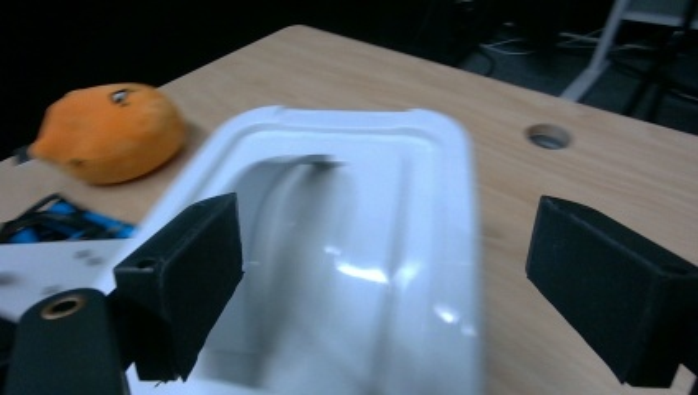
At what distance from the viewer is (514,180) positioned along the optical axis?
36.7 cm

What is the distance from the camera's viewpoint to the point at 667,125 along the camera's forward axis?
1.387 metres

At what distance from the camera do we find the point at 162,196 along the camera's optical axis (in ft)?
1.332

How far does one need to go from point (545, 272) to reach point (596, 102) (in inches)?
71.74

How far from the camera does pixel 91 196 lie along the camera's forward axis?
42.0 centimetres

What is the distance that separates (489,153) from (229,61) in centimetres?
49.0

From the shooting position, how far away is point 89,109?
1.316ft

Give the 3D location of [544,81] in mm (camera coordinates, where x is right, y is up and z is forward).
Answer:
(915, 542, 1664)

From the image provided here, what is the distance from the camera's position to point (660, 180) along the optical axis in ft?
1.137

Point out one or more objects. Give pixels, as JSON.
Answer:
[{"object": "white lid", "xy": [362, 239]}]

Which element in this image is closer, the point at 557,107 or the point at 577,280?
the point at 577,280

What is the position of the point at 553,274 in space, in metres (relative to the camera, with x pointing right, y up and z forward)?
(0.050, -0.019, 0.086)

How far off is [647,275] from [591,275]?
13 mm

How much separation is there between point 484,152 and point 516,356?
22.5cm

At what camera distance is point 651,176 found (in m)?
0.351

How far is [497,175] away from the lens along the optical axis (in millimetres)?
374

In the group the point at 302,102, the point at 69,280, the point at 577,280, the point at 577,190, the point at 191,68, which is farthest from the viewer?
the point at 191,68
